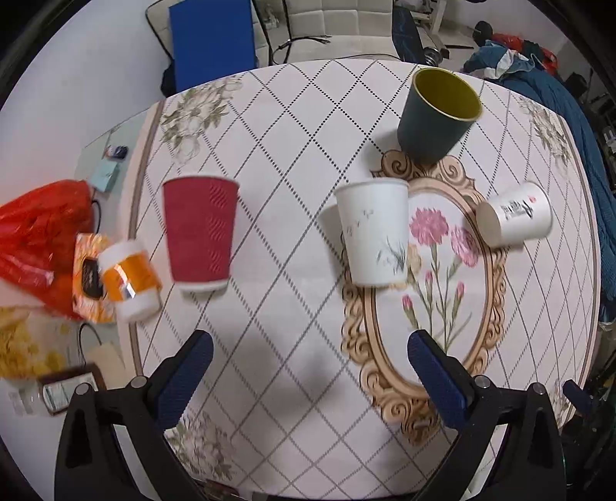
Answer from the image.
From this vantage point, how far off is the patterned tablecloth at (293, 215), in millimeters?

270 mm from the camera.

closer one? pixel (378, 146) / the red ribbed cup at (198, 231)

the red ribbed cup at (198, 231)

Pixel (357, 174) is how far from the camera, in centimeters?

Depth: 26.4 cm.

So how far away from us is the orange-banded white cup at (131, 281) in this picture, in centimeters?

23.0 cm or so.

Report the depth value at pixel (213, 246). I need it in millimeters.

Looks like 225 mm.

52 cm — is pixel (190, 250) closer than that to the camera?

Yes.

